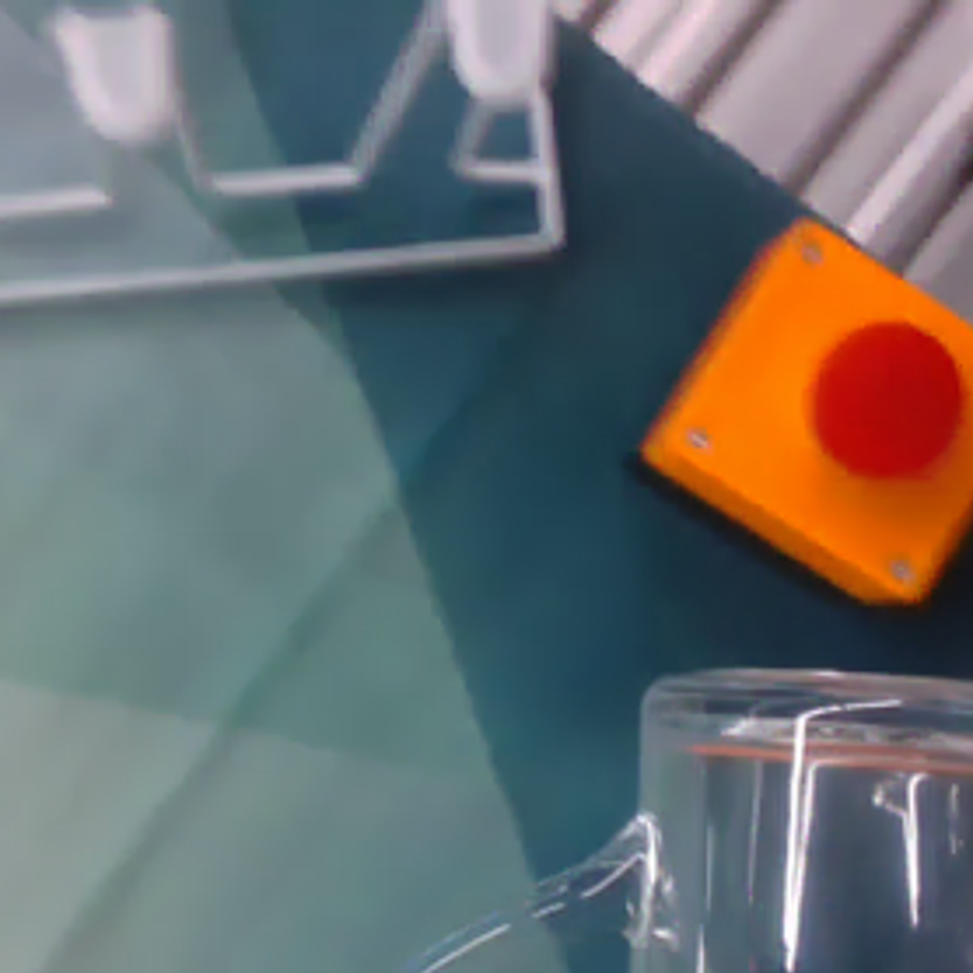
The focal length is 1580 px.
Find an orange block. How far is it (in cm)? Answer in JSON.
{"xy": [841, 411], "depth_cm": 44.1}
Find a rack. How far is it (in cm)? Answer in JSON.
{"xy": [120, 159], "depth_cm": 49.5}
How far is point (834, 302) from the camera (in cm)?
44.9
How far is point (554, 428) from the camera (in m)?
0.498
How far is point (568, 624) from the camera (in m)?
0.496
